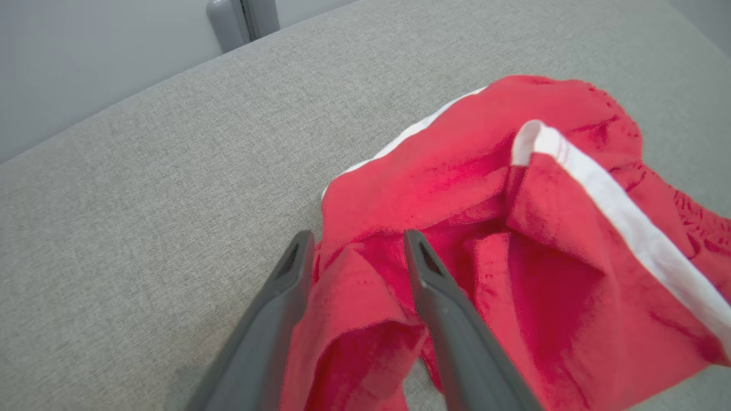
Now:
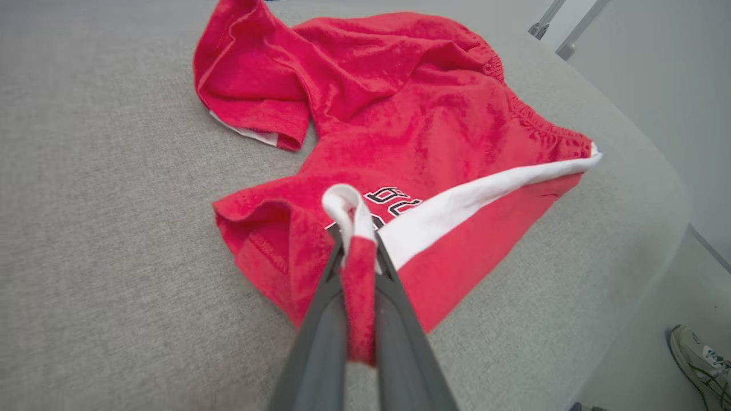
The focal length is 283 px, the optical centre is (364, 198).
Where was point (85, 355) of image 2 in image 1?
out of view
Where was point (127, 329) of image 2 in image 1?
out of view
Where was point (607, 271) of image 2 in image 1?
out of view
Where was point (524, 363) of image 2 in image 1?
out of view
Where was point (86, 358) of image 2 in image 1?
out of view
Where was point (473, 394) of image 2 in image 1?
out of view
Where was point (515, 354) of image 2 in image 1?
out of view
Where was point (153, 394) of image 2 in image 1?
out of view
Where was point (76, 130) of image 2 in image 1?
out of view
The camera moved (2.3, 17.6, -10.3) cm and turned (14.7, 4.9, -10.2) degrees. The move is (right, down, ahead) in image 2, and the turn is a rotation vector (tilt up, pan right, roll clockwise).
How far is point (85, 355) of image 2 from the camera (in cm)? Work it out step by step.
Match in image 1: out of view, so can't triangulate
Depth ~ 11.3 cm
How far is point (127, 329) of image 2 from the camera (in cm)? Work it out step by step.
Match in image 1: out of view, so can't triangulate
Depth ~ 12.2 cm
